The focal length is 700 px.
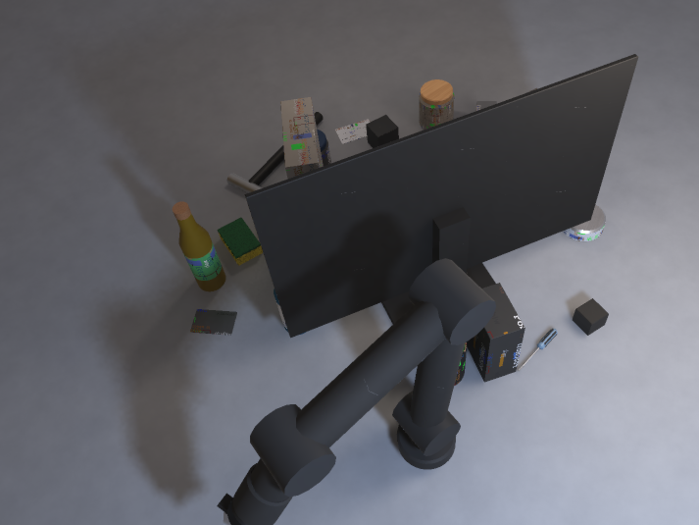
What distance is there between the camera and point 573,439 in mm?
1194

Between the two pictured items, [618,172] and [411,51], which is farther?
[411,51]

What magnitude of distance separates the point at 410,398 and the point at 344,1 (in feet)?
4.26

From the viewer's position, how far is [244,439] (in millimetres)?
1246

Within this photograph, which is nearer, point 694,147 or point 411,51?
point 694,147

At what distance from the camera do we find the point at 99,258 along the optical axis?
1522mm

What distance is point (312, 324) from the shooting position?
1.24 metres

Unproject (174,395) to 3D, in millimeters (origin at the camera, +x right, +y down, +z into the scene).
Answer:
(-329, 250, 1309)

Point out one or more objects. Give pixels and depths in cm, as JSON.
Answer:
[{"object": "jar", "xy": [435, 103], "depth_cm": 157.6}, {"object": "card", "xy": [214, 322], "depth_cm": 139.7}, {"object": "cube", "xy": [590, 316], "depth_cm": 128.2}]

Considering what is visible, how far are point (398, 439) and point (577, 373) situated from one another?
0.35 metres

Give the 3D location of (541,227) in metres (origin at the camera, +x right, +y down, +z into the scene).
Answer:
(0.352, -0.065, 1.295)

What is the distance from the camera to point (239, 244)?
1.47 m

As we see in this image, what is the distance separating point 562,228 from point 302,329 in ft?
1.72

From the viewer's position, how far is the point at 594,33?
1.81 meters

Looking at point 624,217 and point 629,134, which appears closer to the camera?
point 624,217

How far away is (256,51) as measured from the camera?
1899 mm

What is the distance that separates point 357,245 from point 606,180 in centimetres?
68.8

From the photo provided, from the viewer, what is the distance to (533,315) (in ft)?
4.40
